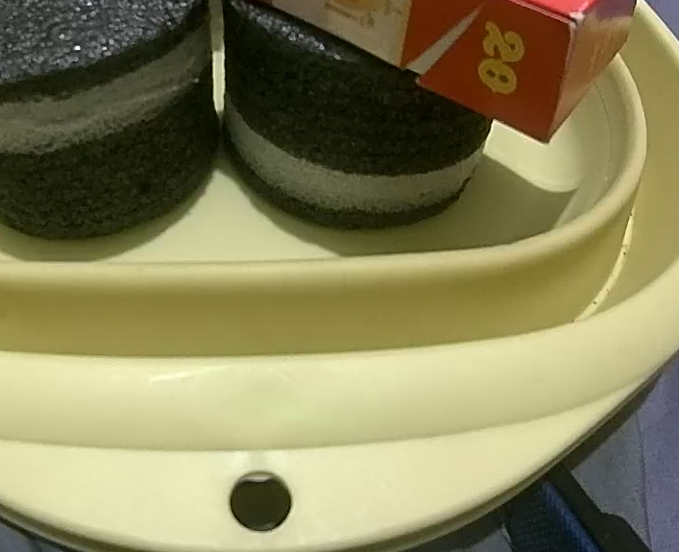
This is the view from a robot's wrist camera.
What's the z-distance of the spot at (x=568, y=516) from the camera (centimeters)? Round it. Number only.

9

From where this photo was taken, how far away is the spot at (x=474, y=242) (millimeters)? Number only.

139

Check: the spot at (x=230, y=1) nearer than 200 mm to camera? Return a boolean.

True

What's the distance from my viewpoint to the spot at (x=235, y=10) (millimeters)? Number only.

112

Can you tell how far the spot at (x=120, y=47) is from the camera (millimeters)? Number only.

98

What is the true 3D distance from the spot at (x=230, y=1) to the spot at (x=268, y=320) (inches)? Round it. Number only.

3

